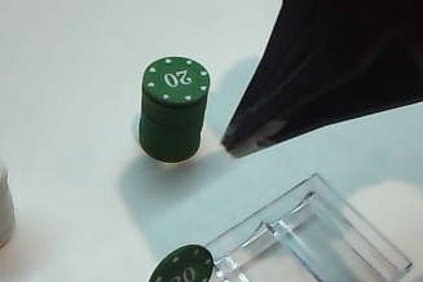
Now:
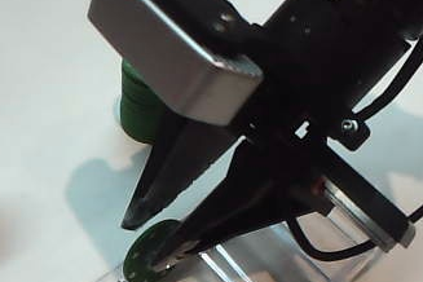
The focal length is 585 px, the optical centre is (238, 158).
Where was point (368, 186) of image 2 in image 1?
moved
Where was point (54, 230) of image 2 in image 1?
[75, 248]
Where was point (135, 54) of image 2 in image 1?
moved
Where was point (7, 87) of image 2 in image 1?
[30, 105]
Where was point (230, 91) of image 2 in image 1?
moved
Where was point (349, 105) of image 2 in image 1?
moved
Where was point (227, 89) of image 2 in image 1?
moved
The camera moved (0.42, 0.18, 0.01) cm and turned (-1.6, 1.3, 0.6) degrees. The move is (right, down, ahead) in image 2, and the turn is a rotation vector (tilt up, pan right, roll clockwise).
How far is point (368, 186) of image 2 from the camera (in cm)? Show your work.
Match in image 1: it moved, so can't triangulate
Depth by eye ≈ 23.4 cm
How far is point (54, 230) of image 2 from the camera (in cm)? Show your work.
Match in image 1: (75, 248)
Lens distortion: small
Without the rotation = (75, 248) rotated by (1.6, -1.3, -0.6) degrees = (62, 234)
Shift in x = 62 - 54 = 8 px, too small to triangulate
Depth by eye ≈ 31.1 cm
